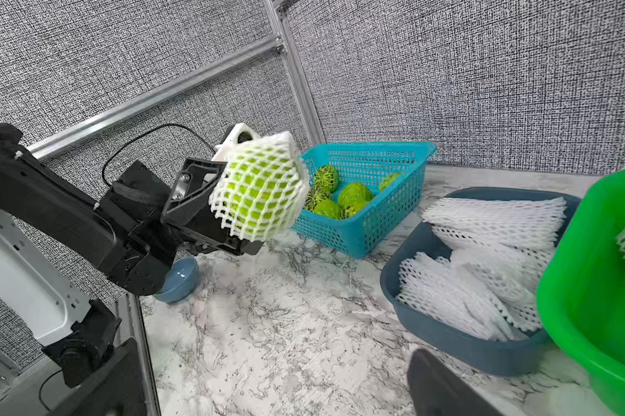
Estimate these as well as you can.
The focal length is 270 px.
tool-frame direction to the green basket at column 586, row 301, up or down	down
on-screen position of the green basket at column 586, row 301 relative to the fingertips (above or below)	above
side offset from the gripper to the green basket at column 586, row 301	27.6 cm right
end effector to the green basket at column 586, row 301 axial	12.7 cm
